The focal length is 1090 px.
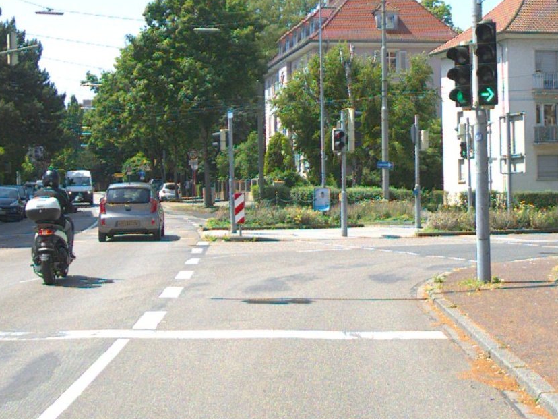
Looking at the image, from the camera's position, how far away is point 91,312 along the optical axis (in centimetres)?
1259

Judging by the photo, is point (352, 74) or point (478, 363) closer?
point (478, 363)

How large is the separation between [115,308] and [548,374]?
20.3 ft

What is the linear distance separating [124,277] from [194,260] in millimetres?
3562

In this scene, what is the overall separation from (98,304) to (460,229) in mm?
19109

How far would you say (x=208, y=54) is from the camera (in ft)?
213

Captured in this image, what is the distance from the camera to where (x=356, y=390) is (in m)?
7.96

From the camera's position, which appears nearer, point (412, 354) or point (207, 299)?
point (412, 354)

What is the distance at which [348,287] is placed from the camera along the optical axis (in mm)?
15260

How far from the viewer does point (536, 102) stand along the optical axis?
206ft

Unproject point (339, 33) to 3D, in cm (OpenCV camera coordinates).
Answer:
(436, -1209, 7807)

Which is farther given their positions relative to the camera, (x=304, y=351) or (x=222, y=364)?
(x=304, y=351)

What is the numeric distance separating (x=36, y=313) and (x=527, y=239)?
16.5 m

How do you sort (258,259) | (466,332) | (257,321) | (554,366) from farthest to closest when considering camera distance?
(258,259)
(257,321)
(466,332)
(554,366)

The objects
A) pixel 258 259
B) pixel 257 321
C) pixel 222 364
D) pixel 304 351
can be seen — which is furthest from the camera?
pixel 258 259

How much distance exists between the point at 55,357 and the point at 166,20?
181ft

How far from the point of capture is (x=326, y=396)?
7.76m

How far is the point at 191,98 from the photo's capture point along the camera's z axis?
203ft

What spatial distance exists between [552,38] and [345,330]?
55.3 meters

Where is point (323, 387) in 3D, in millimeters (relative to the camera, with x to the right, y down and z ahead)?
(330, 1249, 8049)

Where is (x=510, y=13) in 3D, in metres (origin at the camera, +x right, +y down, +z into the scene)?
(13.76, -11.08, 63.98)

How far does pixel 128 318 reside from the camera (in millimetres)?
11961

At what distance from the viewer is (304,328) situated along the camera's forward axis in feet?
36.4
